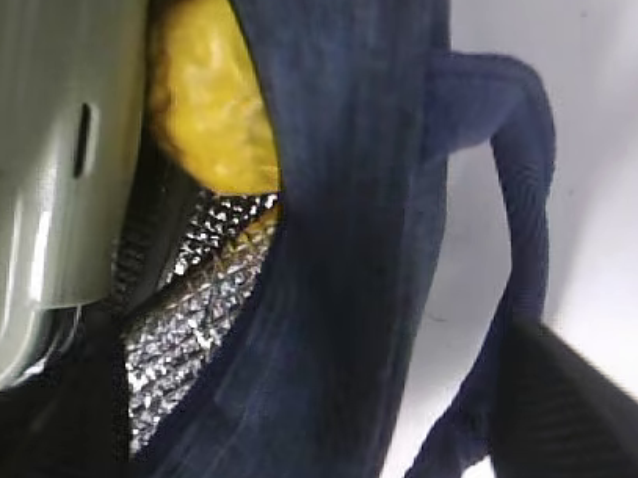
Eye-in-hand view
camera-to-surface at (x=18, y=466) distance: 81 mm
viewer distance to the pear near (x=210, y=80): 205 mm
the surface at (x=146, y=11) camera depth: 201 mm
